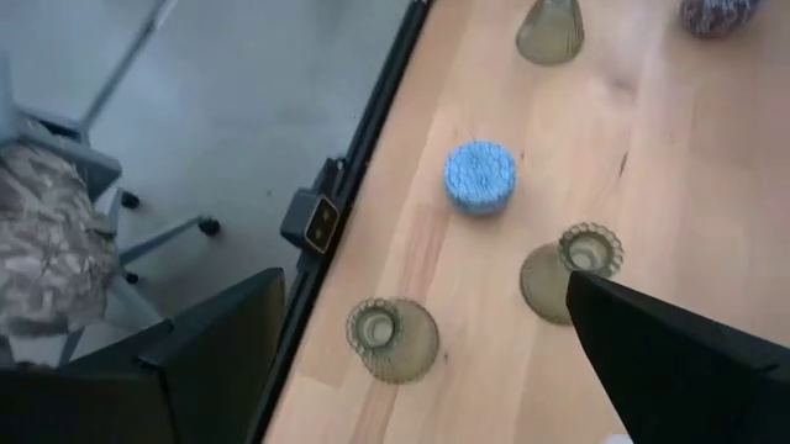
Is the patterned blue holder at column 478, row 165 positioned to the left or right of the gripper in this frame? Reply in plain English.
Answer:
The answer is right.
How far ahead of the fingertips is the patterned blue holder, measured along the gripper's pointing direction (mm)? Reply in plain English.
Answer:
244 mm more.
